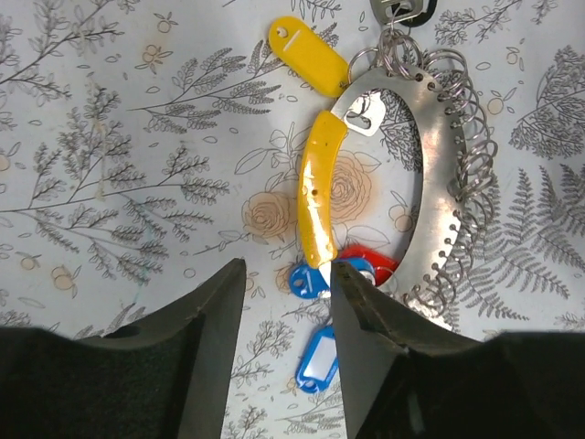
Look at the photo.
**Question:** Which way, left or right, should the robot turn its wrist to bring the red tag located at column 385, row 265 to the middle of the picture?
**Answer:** Right.

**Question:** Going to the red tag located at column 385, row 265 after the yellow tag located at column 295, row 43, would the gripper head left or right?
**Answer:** Right.

